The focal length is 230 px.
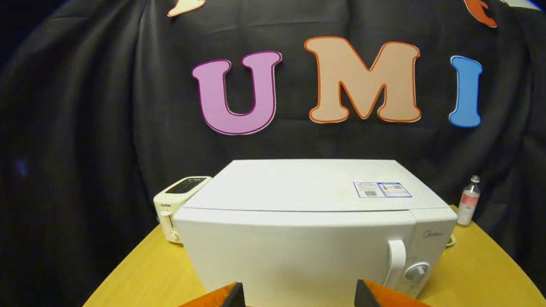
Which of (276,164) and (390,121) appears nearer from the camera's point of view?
(276,164)

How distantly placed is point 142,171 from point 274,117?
1.918 feet

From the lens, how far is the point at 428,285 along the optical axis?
296 millimetres

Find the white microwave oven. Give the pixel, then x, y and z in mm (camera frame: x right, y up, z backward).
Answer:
(304, 242), at (37, -122, -247)

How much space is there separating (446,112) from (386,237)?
1.922 ft

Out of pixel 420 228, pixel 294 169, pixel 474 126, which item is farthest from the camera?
pixel 474 126

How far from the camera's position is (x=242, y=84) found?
69.1 cm

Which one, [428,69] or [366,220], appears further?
[428,69]

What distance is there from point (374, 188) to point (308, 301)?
23.7 centimetres

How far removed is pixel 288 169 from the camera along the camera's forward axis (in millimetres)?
432

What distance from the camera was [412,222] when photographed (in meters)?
0.220

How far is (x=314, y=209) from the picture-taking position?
0.267 meters

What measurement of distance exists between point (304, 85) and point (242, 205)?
1.593 ft

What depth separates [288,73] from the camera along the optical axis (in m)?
0.638

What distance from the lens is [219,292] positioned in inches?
4.28

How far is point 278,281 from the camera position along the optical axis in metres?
0.273

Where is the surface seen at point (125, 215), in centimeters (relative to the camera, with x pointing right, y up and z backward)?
(-59.2, -24.2, -70.3)

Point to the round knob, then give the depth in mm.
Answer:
[416, 271], 228 mm

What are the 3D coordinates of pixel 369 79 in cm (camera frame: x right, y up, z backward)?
(27.0, 25.8, -57.8)
